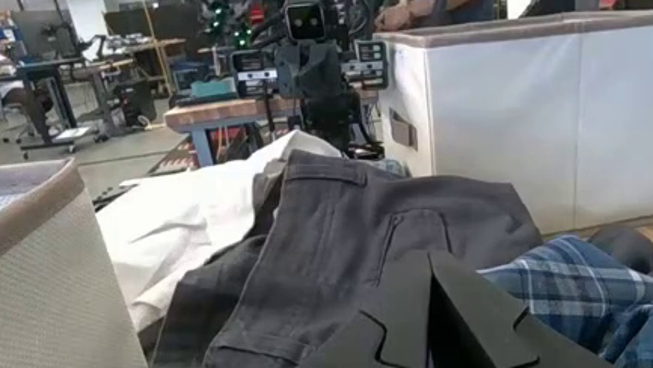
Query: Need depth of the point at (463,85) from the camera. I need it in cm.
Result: Roughly 40.8 centimeters.
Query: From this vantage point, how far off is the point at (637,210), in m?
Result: Somewhere near 0.469 meters.
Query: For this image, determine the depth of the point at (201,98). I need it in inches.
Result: 73.9 inches, roughly.
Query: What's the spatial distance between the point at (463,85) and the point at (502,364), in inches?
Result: 14.9 inches
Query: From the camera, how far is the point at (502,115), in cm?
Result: Close to 42.1 centimeters.
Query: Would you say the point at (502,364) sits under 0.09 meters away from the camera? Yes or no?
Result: yes
